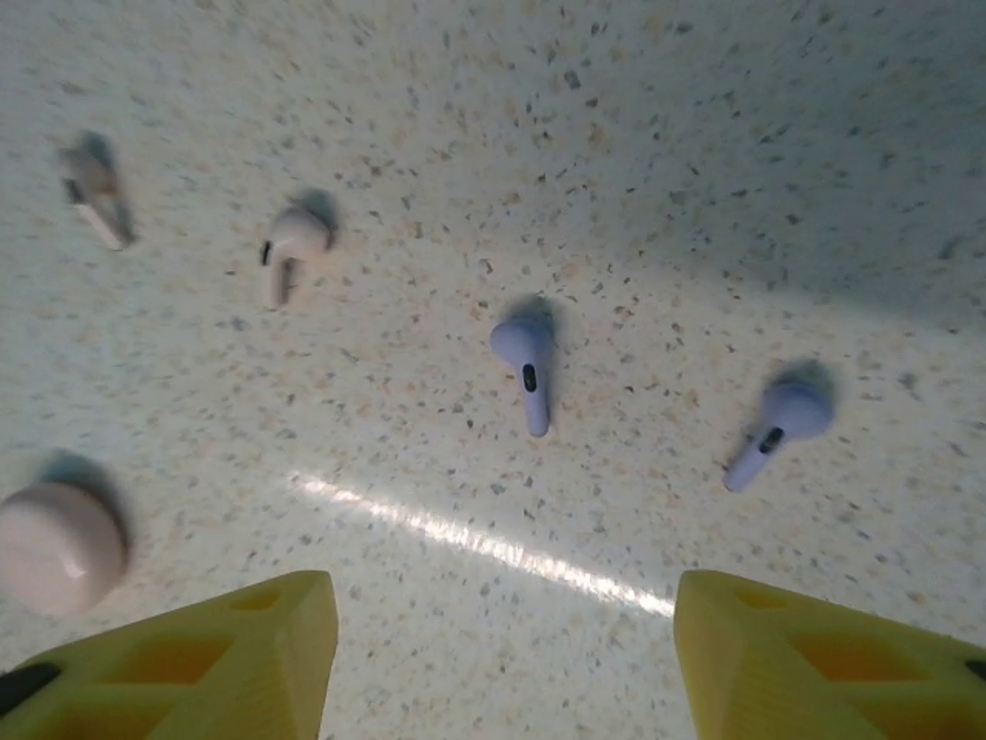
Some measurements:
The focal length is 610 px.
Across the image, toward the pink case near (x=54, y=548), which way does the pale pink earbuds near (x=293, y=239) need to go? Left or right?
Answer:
left
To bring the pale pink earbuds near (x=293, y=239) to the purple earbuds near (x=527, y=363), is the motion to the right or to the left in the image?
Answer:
right
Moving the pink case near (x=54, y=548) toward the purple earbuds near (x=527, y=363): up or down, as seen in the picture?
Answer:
up
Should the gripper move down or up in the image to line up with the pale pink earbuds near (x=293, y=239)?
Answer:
up
